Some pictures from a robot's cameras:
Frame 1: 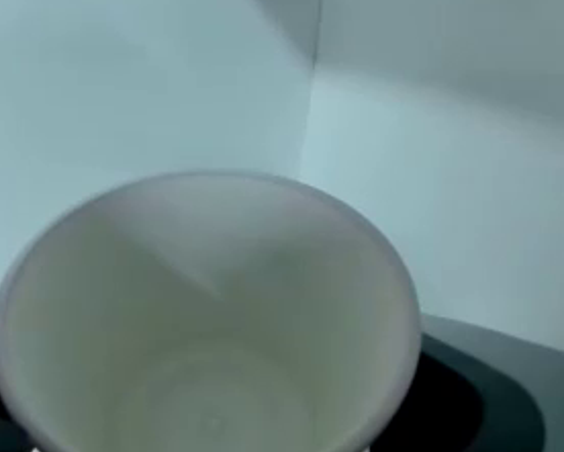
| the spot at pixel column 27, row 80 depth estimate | 0.099 m |
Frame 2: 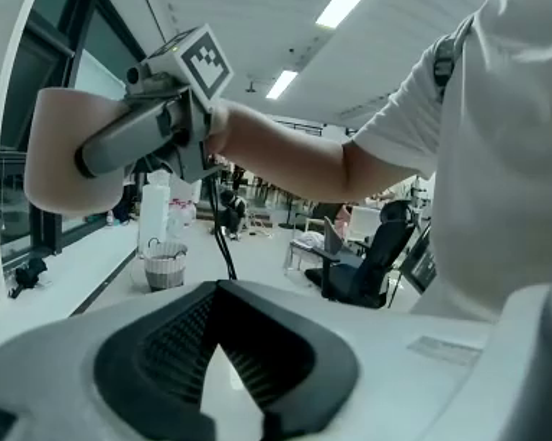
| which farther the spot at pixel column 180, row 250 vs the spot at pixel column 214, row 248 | the spot at pixel column 214, row 248 |
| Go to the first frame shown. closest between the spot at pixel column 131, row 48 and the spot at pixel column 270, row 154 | the spot at pixel column 131, row 48 |
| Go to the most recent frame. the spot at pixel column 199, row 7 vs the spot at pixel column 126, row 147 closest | the spot at pixel column 126, row 147 |
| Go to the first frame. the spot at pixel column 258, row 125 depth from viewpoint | 0.212 m |
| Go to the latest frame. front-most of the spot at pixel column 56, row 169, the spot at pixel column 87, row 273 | the spot at pixel column 56, row 169 |
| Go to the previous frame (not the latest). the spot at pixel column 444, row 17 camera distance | 0.145 m |
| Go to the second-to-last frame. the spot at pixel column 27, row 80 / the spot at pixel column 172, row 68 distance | 0.077 m |
